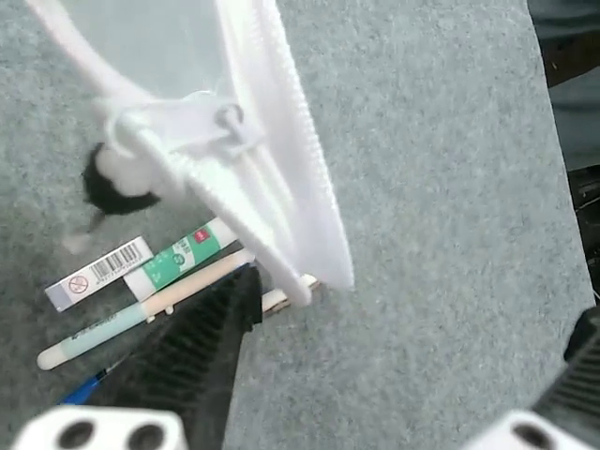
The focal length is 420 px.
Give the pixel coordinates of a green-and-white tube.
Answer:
(183, 258)

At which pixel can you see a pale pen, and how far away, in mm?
(142, 314), 256 mm

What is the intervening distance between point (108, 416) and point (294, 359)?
0.784 ft

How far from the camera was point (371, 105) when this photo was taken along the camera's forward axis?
1.118 feet

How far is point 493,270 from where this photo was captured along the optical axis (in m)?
0.378

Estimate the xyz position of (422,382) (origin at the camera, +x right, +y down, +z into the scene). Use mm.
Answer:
(101, 128, 341)

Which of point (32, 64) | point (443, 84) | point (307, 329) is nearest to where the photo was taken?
point (32, 64)

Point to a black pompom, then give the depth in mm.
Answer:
[105,195], 262 mm

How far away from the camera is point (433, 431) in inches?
13.43

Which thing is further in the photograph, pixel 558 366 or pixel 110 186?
pixel 558 366

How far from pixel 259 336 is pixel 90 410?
22.3 cm

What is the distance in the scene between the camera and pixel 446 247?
1.179 ft

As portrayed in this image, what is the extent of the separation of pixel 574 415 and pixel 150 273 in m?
0.225

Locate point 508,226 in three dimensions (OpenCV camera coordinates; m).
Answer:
(0.194, 0.005, 0.388)

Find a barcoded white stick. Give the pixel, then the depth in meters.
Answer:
(98, 274), 0.243 meters

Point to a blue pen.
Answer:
(85, 388)

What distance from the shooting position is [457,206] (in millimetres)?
367

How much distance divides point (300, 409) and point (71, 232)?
0.191 metres

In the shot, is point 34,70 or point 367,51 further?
point 367,51

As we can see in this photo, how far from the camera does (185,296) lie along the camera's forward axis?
0.269m

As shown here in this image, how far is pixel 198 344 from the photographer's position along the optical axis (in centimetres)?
9.8

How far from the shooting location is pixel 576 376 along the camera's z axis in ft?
0.271
